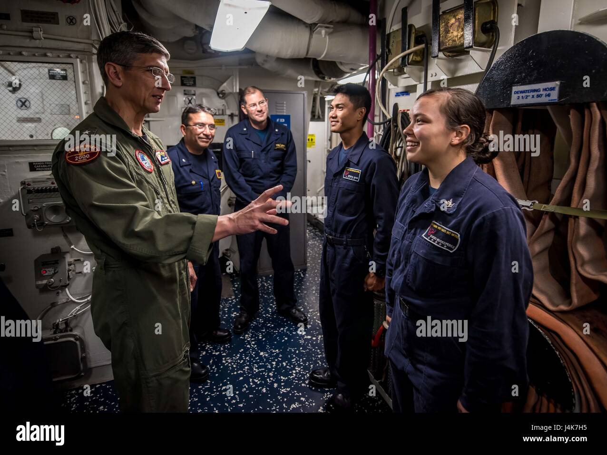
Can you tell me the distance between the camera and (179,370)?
1638 millimetres

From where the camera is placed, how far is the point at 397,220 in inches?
68.4

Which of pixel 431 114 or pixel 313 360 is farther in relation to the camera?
pixel 313 360

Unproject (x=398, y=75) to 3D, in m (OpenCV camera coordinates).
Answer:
(0.82, -1.31, 3.09)

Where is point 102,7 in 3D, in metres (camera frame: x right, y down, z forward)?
(-1.39, -1.53, 2.49)

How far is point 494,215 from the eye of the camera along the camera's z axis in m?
1.26

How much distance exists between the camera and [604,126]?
1.36 m

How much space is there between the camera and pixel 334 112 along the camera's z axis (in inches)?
98.2

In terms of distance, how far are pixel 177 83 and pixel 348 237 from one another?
3207 mm

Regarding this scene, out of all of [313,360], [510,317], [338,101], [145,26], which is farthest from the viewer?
[145,26]

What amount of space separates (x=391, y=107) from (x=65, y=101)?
271cm

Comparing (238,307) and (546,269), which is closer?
(546,269)

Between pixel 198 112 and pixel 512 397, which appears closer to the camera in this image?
pixel 512 397

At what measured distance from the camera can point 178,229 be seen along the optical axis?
134 cm

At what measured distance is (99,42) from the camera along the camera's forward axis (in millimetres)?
2520

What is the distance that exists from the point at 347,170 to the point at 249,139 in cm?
169

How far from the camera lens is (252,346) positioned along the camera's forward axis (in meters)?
3.29

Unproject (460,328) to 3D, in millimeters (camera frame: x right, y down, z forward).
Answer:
(603, 388, 1389)

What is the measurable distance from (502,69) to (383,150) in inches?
31.6

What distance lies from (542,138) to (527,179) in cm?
21

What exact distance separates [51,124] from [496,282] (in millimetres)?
2903

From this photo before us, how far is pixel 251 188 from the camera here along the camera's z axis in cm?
373

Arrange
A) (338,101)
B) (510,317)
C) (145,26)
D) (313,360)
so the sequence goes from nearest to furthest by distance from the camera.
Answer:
(510,317)
(338,101)
(313,360)
(145,26)
